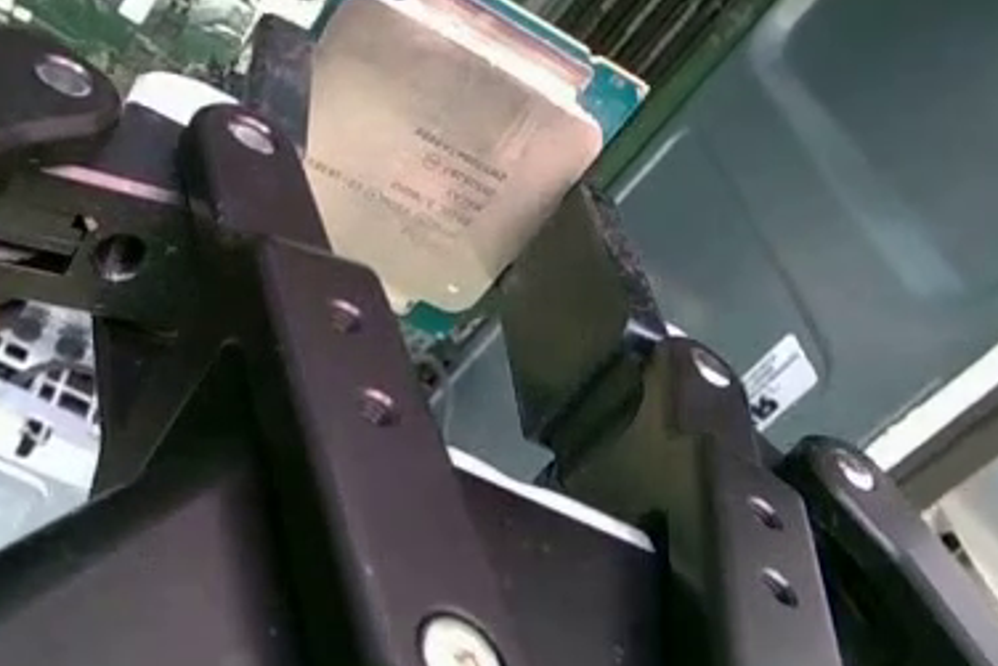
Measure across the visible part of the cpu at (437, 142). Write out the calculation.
True size ~ 4.1 cm
Edges: (309, 63), (548, 211)
Apparent size = sqrt((548 - 309)**2 + (211 - 63)**2) = 281 px
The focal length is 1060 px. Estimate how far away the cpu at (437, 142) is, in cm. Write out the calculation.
Depth = focal length * true size / apparent size = 1060 * 4.1 / 281 = 15.5 cm
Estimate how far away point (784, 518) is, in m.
0.093
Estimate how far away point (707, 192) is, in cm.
27.8
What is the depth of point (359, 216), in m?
0.152
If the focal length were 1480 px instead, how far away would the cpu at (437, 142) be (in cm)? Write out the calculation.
Depth = focal length * true size / apparent size = 1480 * 4.1 / 281 = 21.6 cm
